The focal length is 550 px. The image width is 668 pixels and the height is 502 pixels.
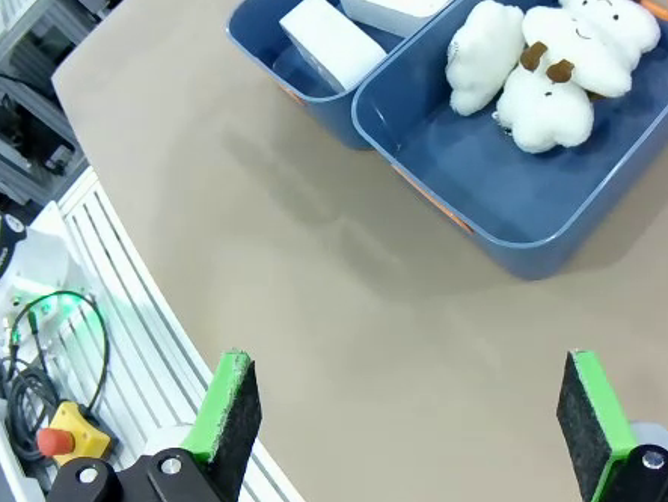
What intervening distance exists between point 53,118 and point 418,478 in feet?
5.950

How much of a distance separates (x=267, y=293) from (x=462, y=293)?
0.579 feet

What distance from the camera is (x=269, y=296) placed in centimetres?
49.3

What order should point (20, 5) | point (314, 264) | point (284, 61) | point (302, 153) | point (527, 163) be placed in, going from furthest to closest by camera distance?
point (20, 5) → point (284, 61) → point (302, 153) → point (314, 264) → point (527, 163)

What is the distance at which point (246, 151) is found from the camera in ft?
1.862

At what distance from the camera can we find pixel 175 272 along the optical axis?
21.49 inches

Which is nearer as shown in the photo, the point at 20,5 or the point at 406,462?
the point at 406,462

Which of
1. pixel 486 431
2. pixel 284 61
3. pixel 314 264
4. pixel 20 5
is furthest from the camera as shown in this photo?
pixel 20 5

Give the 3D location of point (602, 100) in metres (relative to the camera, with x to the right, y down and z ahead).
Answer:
(0.234, -0.132, 0.426)

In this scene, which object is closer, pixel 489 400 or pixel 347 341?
pixel 489 400

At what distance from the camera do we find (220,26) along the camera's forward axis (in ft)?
2.204

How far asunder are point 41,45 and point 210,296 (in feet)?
5.661

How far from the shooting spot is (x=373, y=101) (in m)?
0.428

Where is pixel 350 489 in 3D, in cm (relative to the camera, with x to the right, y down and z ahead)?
(1.0, 18.8, 40.3)

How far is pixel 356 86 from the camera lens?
0.417 meters

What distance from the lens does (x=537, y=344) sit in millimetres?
388

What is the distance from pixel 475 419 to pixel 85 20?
166.2 centimetres

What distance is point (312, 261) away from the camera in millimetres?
489

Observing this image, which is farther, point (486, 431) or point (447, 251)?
point (447, 251)

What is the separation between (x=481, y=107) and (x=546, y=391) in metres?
0.252

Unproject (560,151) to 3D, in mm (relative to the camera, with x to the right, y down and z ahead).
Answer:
(188, -82, 422)

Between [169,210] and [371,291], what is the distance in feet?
0.845

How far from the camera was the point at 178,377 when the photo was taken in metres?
0.677
